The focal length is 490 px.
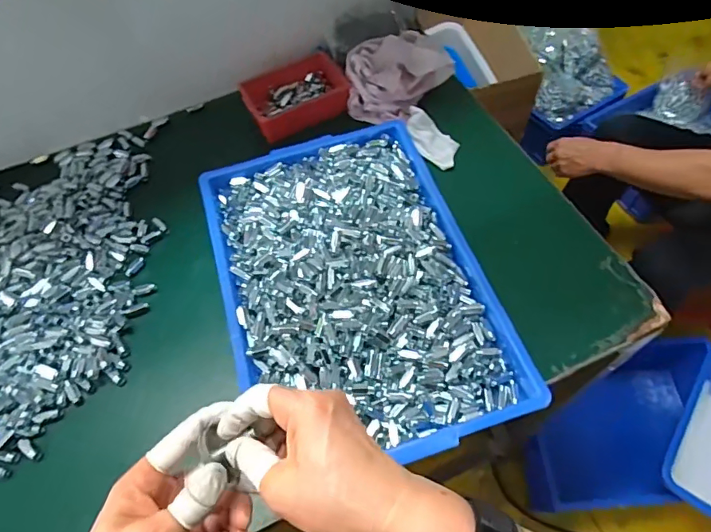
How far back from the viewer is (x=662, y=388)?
3.871 feet

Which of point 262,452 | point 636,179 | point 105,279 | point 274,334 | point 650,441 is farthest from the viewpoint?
point 650,441

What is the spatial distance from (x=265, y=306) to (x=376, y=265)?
135 mm

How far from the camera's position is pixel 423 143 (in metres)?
0.70

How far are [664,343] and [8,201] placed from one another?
4.534 ft

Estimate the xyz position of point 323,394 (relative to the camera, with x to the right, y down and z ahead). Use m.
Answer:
(-0.019, 0.076, 0.286)

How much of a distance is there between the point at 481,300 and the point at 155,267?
413mm

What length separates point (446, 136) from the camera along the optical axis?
70.7 cm

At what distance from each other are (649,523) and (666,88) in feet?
4.49

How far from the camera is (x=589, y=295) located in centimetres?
57.6

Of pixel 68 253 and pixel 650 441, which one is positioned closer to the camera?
pixel 68 253

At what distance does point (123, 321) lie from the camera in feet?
1.93

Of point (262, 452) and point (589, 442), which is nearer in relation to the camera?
point (262, 452)

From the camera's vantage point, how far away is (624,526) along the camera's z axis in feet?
3.81

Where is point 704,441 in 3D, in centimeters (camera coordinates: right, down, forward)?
(75.3, 38.0, 104.8)

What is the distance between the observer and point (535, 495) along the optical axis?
114.5 centimetres

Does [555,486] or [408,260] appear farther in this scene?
[555,486]

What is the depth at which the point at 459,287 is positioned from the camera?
56.0 cm

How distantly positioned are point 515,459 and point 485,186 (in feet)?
2.82

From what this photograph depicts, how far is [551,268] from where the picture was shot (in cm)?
61.2

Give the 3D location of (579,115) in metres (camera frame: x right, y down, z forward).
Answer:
(0.757, -0.508, 1.642)

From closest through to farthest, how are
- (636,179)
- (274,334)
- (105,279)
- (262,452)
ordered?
1. (262,452)
2. (274,334)
3. (105,279)
4. (636,179)

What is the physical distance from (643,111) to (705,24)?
801mm
